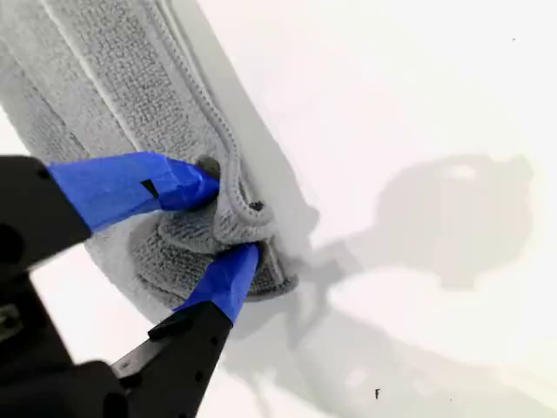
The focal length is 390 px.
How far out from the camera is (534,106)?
139 mm

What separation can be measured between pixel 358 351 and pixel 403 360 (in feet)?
0.070

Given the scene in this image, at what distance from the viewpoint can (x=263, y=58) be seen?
0.160 m

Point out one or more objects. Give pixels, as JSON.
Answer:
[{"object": "towel", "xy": [114, 97]}]

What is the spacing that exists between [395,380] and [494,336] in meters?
0.051

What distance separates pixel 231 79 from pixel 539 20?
0.371 ft

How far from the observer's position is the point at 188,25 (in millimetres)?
163

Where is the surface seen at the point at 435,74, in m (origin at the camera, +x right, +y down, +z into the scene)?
(0.056, -0.049, 0.145)

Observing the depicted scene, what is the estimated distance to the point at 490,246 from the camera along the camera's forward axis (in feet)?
0.524

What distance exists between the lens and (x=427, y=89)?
0.147m

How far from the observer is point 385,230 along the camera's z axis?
17.0cm

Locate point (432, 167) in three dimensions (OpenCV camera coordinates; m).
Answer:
(0.060, -0.016, 0.156)

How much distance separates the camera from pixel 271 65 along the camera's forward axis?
160mm

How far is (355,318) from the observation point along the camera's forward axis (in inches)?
7.43

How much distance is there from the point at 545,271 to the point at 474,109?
0.233ft
